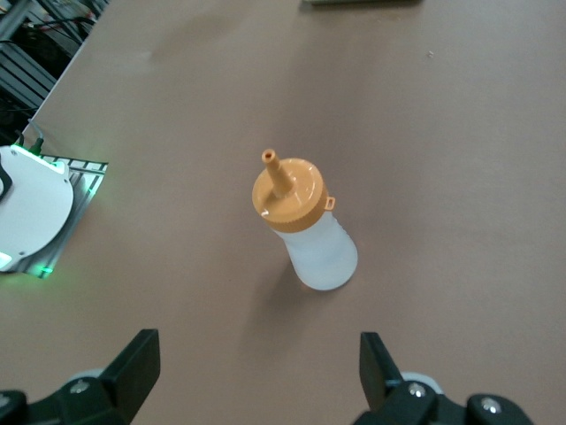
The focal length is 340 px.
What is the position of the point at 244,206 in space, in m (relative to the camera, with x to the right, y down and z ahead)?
(-0.052, -0.009, 0.439)

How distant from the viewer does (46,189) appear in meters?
0.500

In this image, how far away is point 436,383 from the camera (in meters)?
0.299

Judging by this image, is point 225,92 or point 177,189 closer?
point 177,189

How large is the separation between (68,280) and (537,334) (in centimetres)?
54.8

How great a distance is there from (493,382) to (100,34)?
0.913 meters

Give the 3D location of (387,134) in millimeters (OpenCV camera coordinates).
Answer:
(127, -99, 425)

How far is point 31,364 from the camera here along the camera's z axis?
428 mm

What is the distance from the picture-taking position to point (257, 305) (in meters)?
0.377

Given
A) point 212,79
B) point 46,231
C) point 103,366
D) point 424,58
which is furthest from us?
point 212,79

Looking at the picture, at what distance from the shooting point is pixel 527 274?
0.315 meters

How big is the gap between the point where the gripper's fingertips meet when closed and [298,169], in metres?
0.126

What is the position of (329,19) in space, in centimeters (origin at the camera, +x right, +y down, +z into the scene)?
(7.2, -31.4, 55.1)

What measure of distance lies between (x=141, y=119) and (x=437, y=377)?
0.558 m

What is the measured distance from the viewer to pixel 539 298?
30.4 cm

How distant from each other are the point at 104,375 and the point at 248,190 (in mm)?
345

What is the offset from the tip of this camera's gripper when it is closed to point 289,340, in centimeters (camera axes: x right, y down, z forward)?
(1.5, 7.0, 18.7)

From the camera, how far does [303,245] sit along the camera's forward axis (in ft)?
0.941

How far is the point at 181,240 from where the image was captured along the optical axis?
444 mm

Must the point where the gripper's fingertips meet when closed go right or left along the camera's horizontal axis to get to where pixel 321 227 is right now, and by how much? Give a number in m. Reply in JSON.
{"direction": "right", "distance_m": 0.040}

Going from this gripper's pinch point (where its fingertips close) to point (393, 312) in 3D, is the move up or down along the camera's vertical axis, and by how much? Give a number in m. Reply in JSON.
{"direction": "down", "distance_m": 0.036}

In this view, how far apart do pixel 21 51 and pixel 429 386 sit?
1660 millimetres

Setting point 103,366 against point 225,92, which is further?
point 225,92

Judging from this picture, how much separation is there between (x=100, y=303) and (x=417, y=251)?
0.393 m

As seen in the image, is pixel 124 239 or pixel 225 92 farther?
pixel 225 92

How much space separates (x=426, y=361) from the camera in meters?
0.309

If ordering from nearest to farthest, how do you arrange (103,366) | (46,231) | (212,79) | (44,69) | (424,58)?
(103,366), (424,58), (46,231), (212,79), (44,69)
